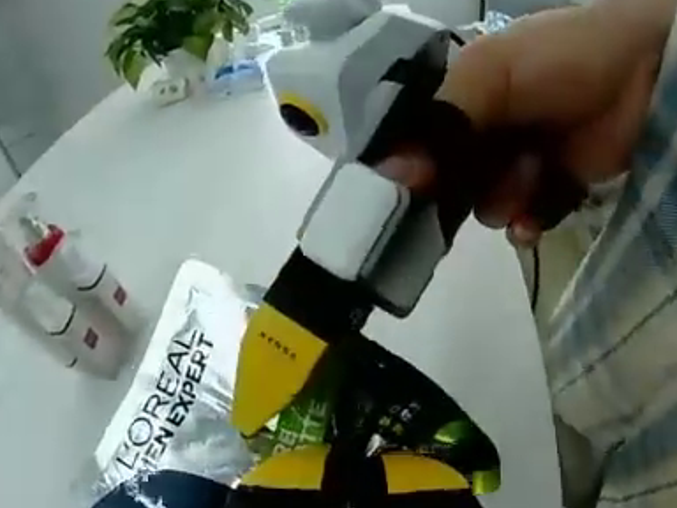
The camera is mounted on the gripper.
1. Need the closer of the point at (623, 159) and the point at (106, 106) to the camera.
The point at (623, 159) is closest.
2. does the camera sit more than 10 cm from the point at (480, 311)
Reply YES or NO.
YES
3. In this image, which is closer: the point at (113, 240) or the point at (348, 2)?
The point at (348, 2) is nearer.
